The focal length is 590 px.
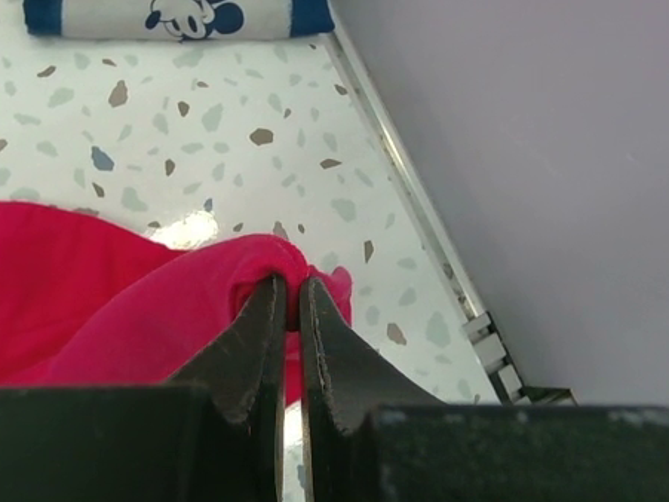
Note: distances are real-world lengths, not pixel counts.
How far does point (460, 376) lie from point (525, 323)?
7.6cm

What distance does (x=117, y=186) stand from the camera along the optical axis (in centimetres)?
41.5

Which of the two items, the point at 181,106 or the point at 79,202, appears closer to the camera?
the point at 79,202

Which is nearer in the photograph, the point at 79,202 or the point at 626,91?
the point at 626,91

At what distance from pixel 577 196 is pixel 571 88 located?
7.5 centimetres

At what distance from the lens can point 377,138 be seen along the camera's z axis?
49.7 centimetres

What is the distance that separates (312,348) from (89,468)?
0.068m

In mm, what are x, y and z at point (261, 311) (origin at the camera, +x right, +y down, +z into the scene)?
(-15, 12, 115)

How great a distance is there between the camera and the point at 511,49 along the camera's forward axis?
1.290ft

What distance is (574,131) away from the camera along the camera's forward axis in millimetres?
379

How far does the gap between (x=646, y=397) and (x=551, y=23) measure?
267 millimetres

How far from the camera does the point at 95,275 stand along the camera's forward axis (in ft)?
1.293

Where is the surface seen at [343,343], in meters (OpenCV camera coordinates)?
(0.001, 0.015, 0.098)

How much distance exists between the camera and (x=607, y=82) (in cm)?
34.5

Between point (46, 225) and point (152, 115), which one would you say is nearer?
point (46, 225)

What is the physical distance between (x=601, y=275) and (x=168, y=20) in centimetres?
36.1

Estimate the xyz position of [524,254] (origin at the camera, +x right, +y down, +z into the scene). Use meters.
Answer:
(0.149, 0.002, 0.469)

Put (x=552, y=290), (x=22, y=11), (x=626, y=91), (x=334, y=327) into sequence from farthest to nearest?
(x=552, y=290) > (x=22, y=11) > (x=626, y=91) > (x=334, y=327)

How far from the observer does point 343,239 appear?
46.5 cm

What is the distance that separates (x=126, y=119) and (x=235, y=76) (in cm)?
9.3

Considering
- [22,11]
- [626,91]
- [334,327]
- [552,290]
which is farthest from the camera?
[552,290]

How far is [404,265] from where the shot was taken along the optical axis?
47.9 cm

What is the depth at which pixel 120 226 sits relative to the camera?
41.1 cm
